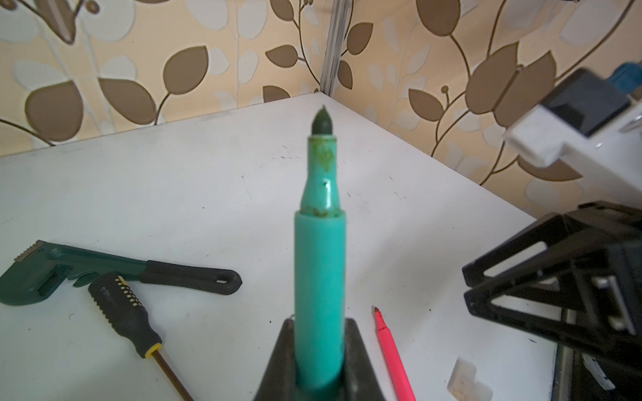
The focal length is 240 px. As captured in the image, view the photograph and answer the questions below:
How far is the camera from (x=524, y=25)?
0.445 meters

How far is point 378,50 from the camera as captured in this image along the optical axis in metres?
0.656

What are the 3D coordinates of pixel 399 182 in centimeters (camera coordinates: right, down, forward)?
(16.0, -3.6, 48.9)

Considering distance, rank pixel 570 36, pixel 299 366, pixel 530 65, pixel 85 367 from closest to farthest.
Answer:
pixel 299 366 → pixel 85 367 → pixel 570 36 → pixel 530 65

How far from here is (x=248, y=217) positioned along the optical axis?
0.357 metres

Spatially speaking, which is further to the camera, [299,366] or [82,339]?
[82,339]

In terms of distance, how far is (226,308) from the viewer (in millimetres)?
262

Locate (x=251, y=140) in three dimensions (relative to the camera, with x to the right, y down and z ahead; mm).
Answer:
(-146, -119, 501)

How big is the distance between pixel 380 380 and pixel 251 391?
0.126 meters

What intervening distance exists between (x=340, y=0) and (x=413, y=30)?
0.225 meters

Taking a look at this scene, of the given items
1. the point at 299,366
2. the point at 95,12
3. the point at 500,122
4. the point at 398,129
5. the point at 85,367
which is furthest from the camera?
the point at 398,129

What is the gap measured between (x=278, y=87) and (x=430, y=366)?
672 mm

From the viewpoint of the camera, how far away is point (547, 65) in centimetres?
44.3

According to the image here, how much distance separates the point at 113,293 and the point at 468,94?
0.699 metres

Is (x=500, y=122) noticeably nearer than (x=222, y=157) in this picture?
No

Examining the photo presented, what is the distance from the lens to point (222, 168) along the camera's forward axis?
1.381ft

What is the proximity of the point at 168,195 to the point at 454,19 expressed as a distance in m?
0.654

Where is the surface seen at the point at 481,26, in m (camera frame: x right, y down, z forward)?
(0.332, -0.336, 0.488)

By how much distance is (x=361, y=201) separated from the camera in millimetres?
426

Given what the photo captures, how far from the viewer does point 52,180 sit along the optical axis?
34.3 centimetres

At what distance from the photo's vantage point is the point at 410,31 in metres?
0.584

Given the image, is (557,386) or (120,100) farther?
(120,100)

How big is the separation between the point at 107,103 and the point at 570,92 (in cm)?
61.7
